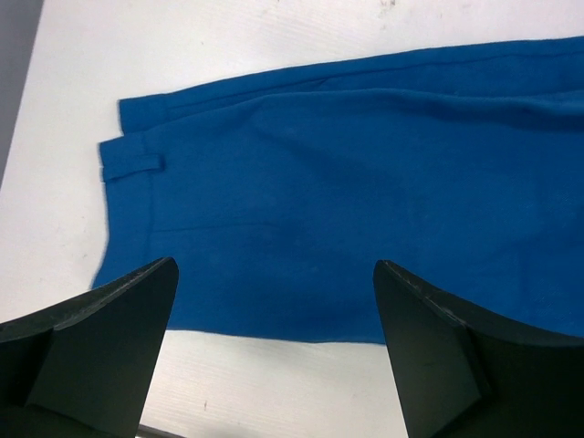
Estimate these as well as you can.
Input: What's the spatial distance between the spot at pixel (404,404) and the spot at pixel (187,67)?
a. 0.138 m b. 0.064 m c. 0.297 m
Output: c
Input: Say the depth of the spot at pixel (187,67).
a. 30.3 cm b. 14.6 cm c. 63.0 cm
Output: a
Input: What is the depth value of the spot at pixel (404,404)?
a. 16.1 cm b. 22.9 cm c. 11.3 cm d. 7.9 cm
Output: c
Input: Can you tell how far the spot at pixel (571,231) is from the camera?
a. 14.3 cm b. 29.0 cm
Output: b
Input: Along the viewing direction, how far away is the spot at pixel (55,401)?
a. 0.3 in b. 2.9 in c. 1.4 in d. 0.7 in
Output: b
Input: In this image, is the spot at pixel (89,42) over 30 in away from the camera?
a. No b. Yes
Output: a
